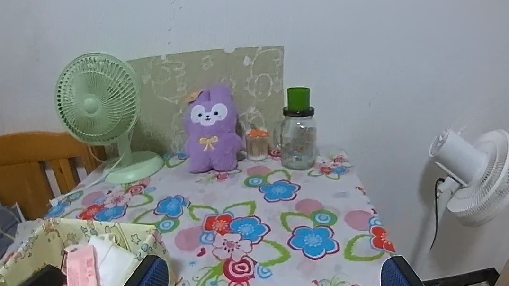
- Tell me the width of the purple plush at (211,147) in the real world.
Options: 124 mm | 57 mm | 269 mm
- 124 mm
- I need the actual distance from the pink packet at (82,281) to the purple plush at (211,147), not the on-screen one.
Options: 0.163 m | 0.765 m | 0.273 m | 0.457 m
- 0.457 m
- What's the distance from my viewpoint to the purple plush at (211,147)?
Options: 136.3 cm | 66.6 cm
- 66.6 cm
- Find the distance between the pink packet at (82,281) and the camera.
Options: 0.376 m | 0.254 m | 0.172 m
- 0.254 m
